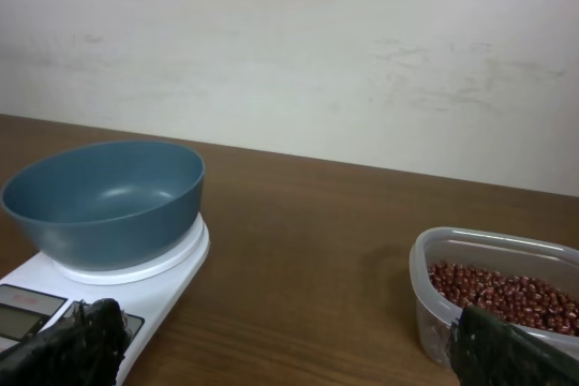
Which side of the red-brown beans would you tap to send it away from the middle of the picture, right or left?
a. right
b. left
Answer: b.
Is the strip of image to the left of the white scale at (28, 306) wider than the strip to its right?
a. yes
b. no
Answer: b.
